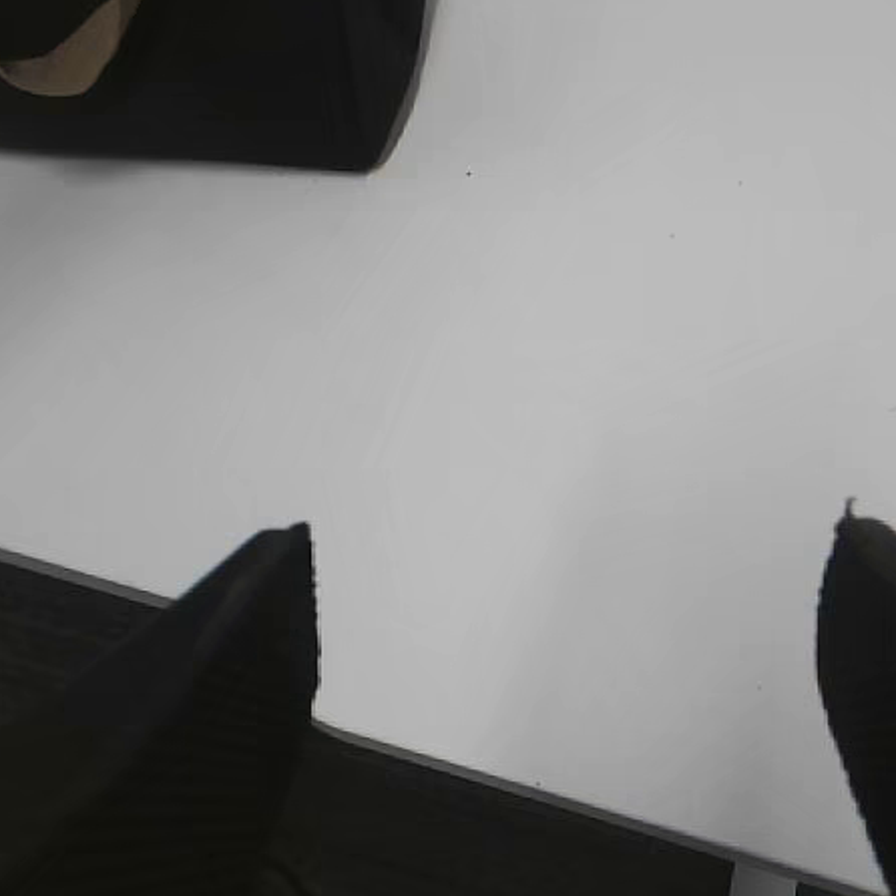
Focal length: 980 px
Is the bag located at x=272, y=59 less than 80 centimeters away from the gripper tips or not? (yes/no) Yes
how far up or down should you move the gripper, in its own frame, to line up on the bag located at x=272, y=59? 3.1 centimeters up
